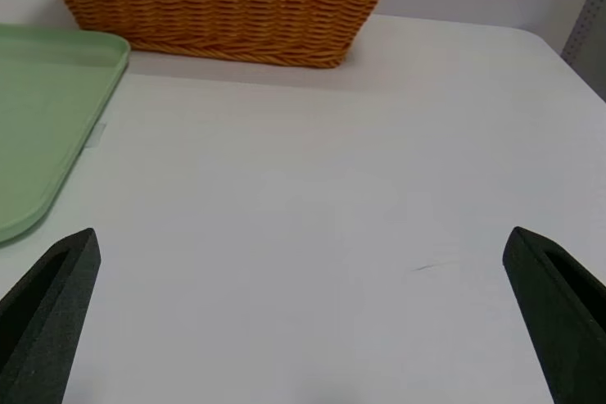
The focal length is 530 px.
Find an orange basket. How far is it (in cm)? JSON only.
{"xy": [255, 15], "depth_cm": 41.4}
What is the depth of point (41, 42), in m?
0.440
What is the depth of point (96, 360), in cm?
21.9
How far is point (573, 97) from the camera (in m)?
0.451
